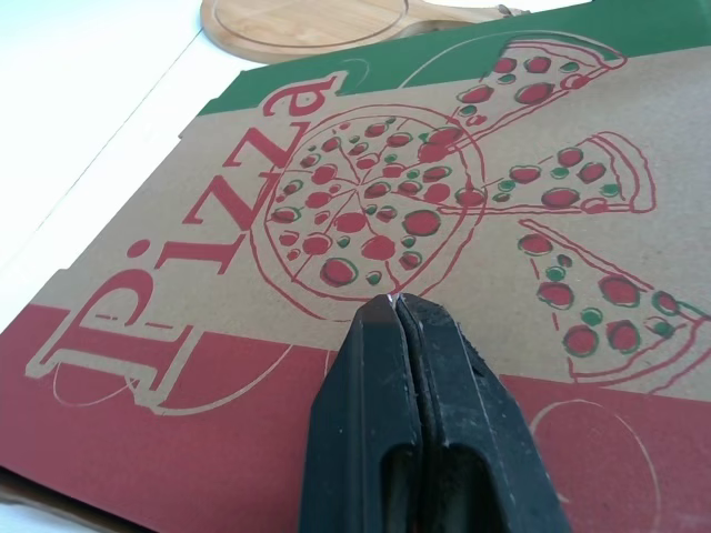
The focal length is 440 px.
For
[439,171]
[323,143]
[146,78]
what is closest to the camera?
[439,171]

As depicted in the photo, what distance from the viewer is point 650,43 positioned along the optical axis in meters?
0.145

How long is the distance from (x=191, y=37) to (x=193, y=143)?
0.673ft

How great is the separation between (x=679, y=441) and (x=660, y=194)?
0.199 ft

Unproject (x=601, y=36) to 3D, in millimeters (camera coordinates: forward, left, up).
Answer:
(156, -86, 83)

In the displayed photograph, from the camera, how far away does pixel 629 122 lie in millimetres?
125

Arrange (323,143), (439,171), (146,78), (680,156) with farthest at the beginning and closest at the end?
(146,78)
(323,143)
(439,171)
(680,156)

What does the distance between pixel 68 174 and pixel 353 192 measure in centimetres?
20.7

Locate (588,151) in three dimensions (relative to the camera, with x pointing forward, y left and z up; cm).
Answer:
(12.3, -6.4, 3.3)

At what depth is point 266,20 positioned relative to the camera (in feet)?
1.105

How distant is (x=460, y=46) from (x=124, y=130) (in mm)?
217

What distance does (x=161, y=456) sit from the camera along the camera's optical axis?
9.9cm

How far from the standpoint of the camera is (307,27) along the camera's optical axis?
0.333m

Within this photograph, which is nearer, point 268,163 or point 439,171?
point 439,171

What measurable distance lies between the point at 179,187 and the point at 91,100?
18.6 centimetres

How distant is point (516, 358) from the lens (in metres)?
0.091

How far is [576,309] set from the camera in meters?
0.094

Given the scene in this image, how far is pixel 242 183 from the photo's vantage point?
163mm

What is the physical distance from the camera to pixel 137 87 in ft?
1.008

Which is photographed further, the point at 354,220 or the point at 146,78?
the point at 146,78

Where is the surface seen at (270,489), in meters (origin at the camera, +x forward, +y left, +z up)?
(0.087, 0.018, -0.044)

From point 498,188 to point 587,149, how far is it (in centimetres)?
2.7

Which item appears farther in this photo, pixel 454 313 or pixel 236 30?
pixel 236 30
